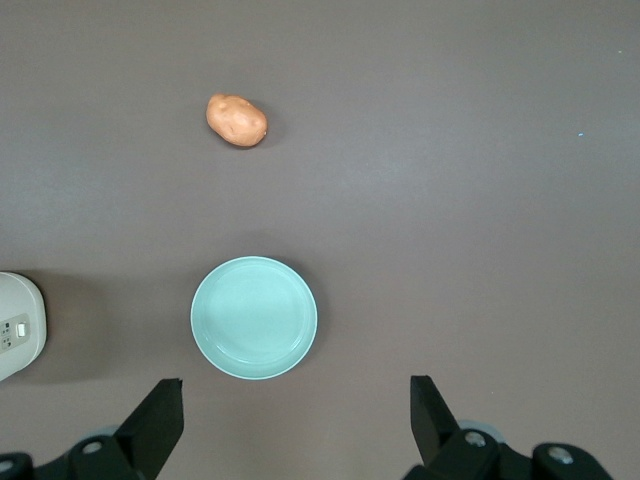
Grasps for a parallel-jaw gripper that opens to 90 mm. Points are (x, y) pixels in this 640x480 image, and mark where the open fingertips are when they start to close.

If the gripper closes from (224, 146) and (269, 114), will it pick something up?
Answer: Yes

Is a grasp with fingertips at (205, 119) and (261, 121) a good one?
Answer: No

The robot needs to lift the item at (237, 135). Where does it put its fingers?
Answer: [[221, 145], [254, 99]]

